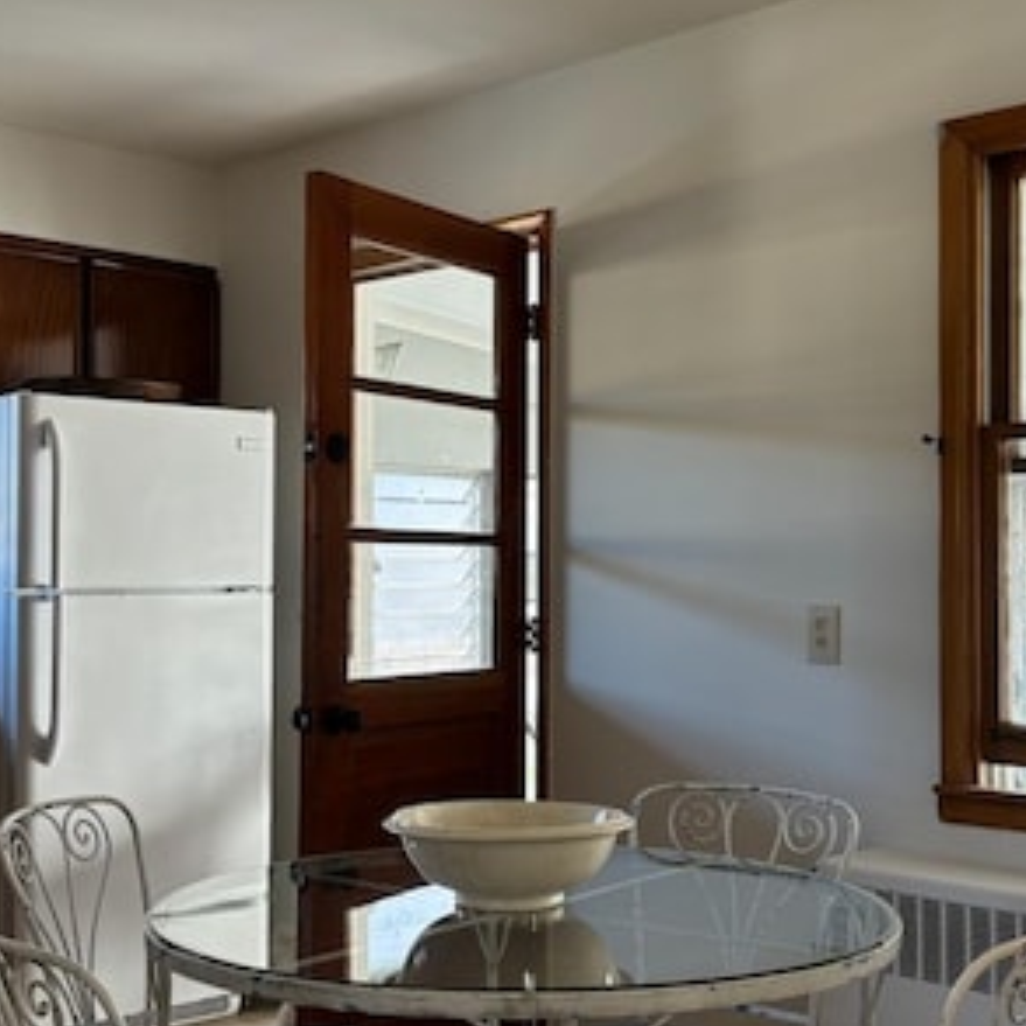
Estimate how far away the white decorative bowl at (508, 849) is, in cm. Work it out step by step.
Edge pixels: (383, 827), (632, 827)
Physical size ≈ 34.4 cm
Apparent size = 632 − 383 = 249 px
Focal length ≈ 1600 px
Distance from the camera = focal length × physical size ÷ apparent size = 1600 × 34.4 ÷ 249 = 221.0 cm
